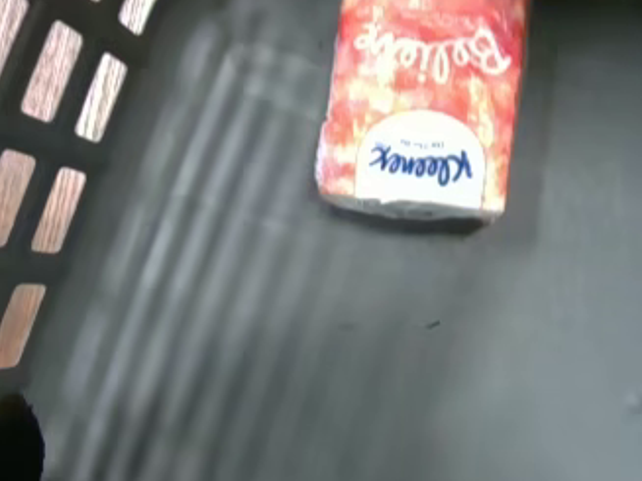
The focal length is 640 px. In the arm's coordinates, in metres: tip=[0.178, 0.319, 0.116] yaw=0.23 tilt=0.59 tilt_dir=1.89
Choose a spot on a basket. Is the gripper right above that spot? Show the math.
Basket: pixel (322, 381)
Where the gripper would land: (386, 358)
Gap right in the image ≈ -0.019 m
Gap up in the image ≈ -0.008 m
Image right, in the arm's axes = (cos(yaw), sin(yaw)) = (cos(0.23), sin(0.23)) = (0.974, 0.228)
Image up, in the arm's axes = (-sin(yaw), cos(yaw)) = (-0.228, 0.974)
Move = gap right × image right + gap up × image up = -0.019 × (0.974, 0.228) + (-0.008) × (-0.228, 0.974) = (-0.017, -0.012) m
Goal = tip + move = (0.178, 0.319) + (-0.017, -0.012) = (0.161, 0.307) m
Length of the move = √((-0.017)² + (-0.012)²) = 0.021 m
Lined up (within 0.02 m)? 0.021 ≥ 0.02, so no
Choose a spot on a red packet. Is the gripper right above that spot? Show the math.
Red packet: pixel (415, 150)
Where the gripper would land: (386, 358)
Gap right in the image ≈ 0.008 m
Gap up in the image ≈ 0.059 m
Image right, in the arm's axes = (cos(yaw), sin(yaw)) = (cos(0.23), sin(0.23)) = (0.974, 0.228)
Image up, in the arm's axes = (-sin(yaw), cos(yaw)) = (-0.228, 0.974)
Move = gap right × image right + gap up × image up = 0.008 × (0.974, 0.228) + 0.059 × (-0.228, 0.974) = (-0.006, 0.059) m
Goal = tip + move = (0.178, 0.319) + (-0.006, 0.059) = (0.172, 0.378) m
Length of the move = √((-0.006)² + 0.059²) = 0.059 m
Lined up (within 0.02 m)? 0.059 ≥ 0.02, so no
